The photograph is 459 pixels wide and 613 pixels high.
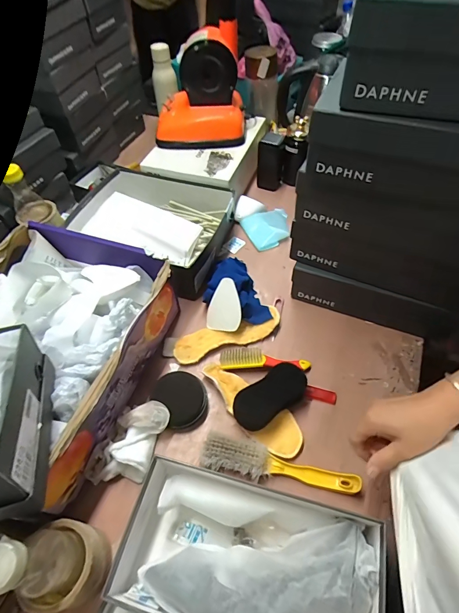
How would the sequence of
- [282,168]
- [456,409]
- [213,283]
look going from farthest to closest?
[282,168] > [213,283] > [456,409]

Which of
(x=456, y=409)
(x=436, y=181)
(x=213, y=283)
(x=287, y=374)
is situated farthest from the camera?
(x=213, y=283)

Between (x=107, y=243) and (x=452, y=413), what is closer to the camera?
(x=452, y=413)

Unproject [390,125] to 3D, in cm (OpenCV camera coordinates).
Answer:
(18.1, -20.3, 39.7)

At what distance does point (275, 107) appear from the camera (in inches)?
37.26

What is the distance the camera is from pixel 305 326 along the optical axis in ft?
2.264

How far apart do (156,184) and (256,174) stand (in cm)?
25.5

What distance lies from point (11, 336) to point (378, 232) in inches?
19.97

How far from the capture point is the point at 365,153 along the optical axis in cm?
42.6

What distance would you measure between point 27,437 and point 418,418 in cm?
42.8

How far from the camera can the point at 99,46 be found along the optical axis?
0.836 m

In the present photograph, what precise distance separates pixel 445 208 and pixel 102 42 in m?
0.861

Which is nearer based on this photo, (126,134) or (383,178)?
(383,178)

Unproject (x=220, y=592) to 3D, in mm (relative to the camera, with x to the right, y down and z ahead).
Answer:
(-10, 318, 393)

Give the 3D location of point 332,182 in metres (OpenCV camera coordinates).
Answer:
(0.141, -0.170, 0.483)

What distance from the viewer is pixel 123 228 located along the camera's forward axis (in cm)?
78.8

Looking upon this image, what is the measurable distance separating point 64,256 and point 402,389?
2.172 ft

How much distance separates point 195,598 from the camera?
394 millimetres

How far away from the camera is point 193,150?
2.726 feet

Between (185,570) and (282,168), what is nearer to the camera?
(185,570)

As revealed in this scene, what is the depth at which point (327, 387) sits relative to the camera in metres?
0.604

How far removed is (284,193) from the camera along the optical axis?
3.007 feet

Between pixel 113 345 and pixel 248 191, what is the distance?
0.597 m
